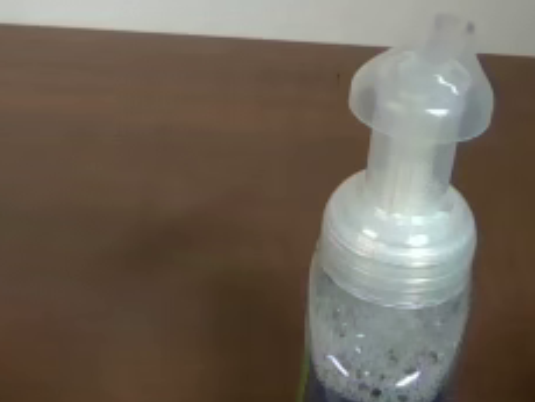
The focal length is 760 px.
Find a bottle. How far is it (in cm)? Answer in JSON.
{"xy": [389, 270], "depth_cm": 18.7}
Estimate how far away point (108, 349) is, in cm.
32.9
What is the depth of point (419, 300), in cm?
18.8
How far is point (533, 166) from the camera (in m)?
0.473
